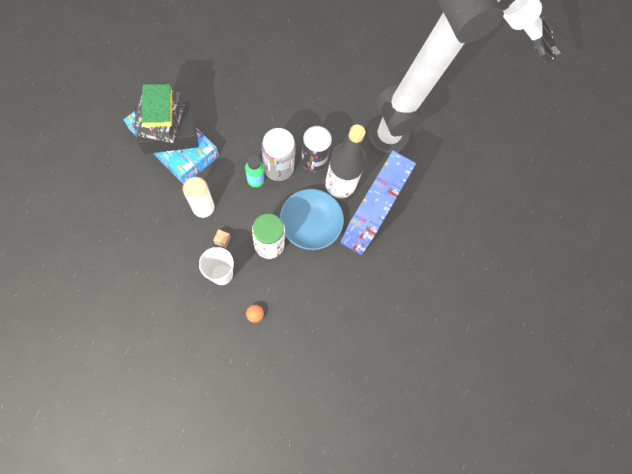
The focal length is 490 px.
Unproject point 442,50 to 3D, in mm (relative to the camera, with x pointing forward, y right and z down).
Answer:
(915, 234, -346)

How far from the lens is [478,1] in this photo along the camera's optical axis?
0.803m

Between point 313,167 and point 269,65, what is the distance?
0.330 meters

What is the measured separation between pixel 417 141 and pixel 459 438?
0.728m

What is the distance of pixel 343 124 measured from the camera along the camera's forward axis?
1289 millimetres

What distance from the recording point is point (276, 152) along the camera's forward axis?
3.598 feet

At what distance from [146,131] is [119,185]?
0.620ft

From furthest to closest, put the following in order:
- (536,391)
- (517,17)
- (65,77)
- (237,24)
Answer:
1. (237,24)
2. (65,77)
3. (536,391)
4. (517,17)

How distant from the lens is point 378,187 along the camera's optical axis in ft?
3.494

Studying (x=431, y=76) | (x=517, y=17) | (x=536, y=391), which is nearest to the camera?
(x=431, y=76)

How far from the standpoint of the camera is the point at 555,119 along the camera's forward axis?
134.2cm

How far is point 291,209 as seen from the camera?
119.8cm

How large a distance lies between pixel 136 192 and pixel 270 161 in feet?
1.136

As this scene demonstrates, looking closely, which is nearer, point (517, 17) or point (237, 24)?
point (517, 17)

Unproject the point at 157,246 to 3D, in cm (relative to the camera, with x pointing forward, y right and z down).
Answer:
(116.3, -37.4, 2.1)

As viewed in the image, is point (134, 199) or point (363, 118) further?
point (363, 118)

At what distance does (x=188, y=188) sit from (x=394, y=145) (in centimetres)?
52.3

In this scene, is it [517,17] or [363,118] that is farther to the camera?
[363,118]

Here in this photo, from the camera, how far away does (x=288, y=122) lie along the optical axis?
127.9 centimetres

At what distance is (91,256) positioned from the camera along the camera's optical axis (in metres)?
1.144

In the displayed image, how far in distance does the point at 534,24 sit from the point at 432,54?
12.54 inches

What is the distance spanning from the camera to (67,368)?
1.073m

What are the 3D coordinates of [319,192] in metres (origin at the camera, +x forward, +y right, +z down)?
(1.196, 0.009, -0.108)
